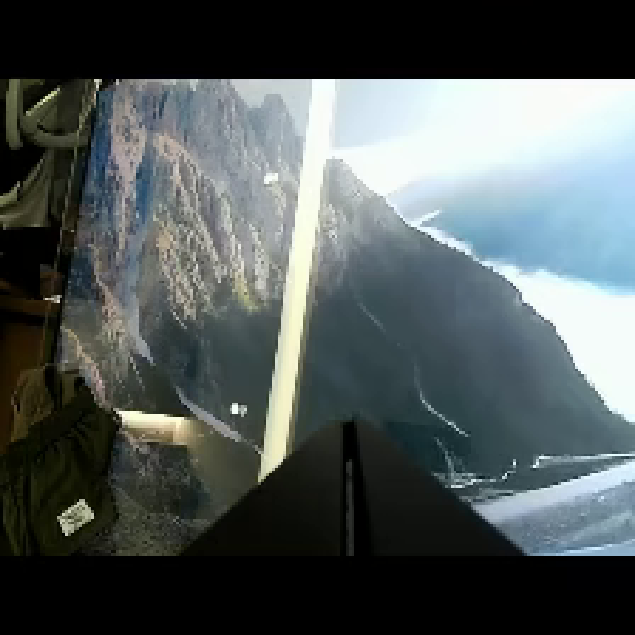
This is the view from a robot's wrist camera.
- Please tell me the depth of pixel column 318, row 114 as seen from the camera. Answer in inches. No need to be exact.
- 29 inches
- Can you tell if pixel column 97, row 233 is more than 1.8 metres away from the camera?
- nope
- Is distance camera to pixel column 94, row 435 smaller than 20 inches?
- nope
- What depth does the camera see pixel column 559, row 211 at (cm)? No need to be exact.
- 53 centimetres
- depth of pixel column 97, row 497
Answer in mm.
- 898 millimetres
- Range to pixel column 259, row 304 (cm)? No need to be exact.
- 75 centimetres
